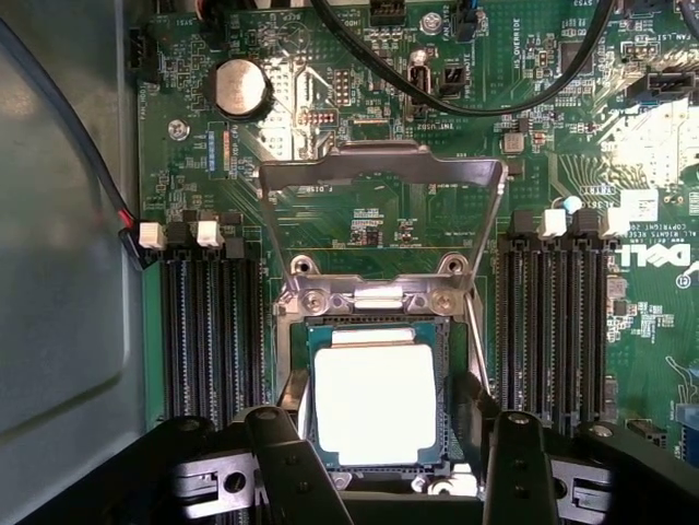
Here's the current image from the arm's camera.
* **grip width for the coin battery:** 2.1 cm.
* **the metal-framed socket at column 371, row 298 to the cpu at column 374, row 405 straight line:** 3.8 cm.
